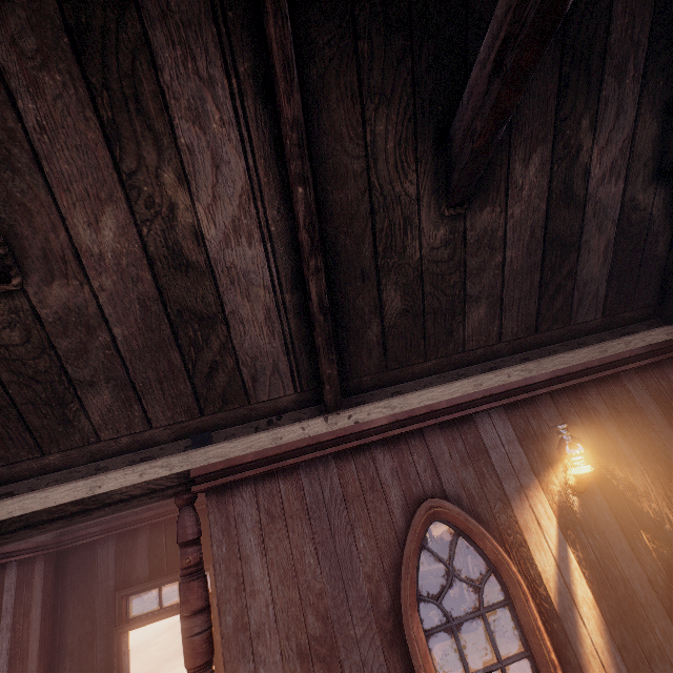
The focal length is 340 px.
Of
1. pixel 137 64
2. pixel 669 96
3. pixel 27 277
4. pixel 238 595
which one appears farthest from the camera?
pixel 669 96

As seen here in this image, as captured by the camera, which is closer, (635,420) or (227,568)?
(227,568)

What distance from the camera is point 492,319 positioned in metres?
3.94

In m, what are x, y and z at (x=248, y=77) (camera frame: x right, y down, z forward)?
(-0.68, -2.01, 2.62)

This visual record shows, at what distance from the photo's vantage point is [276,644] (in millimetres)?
2824

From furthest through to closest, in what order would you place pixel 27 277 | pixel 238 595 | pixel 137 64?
1. pixel 238 595
2. pixel 27 277
3. pixel 137 64

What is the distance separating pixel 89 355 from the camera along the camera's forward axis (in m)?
3.04

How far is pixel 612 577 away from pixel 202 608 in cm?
380

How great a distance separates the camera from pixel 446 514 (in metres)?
3.26

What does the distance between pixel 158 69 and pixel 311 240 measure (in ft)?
5.35

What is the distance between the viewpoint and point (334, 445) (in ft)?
11.4

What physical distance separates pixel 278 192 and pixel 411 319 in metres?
1.86

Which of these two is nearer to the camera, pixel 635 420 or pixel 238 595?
pixel 238 595

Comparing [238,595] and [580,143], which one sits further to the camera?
[580,143]

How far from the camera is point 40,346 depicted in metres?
2.91

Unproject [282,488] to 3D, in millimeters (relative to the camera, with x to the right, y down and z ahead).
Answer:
(-535, 1501, 3324)

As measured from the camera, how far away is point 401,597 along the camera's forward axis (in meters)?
2.95

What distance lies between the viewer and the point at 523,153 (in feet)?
11.0

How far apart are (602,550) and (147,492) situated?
14.5 feet

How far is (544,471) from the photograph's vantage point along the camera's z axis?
355cm

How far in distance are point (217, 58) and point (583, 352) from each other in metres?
4.76

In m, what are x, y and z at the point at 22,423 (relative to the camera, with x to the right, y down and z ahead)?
(-2.89, 0.80, 3.10)

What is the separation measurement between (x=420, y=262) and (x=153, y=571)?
23.6 ft
